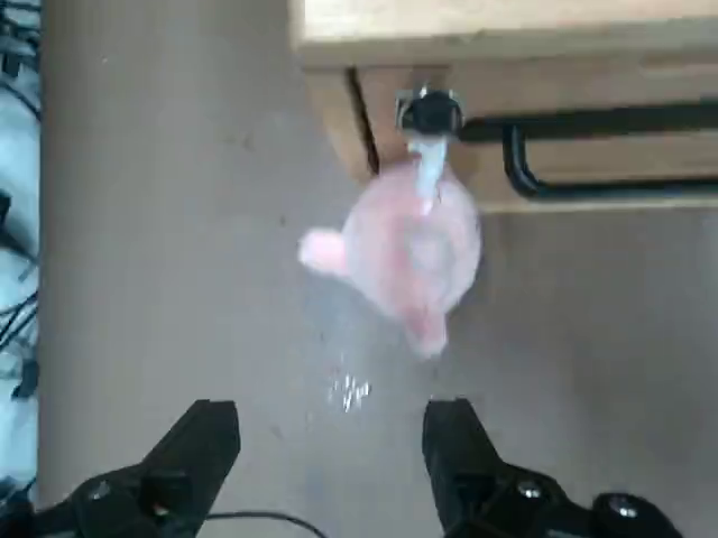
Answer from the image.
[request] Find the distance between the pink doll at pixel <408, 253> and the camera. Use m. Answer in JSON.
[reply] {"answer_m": 0.186}
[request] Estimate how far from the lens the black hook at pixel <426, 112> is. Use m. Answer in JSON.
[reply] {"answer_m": 0.152}
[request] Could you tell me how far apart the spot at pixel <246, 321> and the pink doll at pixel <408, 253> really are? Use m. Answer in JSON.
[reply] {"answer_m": 0.307}
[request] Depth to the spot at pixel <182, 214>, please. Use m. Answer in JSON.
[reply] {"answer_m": 0.462}
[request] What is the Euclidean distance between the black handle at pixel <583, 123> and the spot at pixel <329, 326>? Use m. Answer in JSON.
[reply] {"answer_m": 0.314}
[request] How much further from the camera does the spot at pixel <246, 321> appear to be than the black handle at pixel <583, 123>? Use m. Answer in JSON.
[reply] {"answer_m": 0.269}
